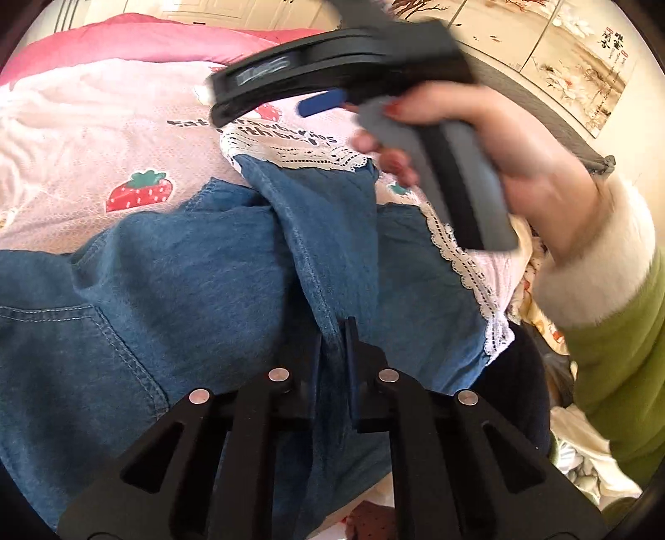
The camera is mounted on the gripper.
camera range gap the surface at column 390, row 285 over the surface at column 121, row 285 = 4.3 in
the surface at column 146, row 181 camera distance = 6.5 in
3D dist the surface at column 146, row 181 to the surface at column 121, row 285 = 5.2 in
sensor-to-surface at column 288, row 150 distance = 10.8 in
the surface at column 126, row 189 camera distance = 5.9 in
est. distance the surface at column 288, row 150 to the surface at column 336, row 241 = 7.0 in
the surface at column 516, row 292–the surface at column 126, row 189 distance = 34.3 in
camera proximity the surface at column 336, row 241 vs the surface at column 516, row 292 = the surface at column 336, row 241
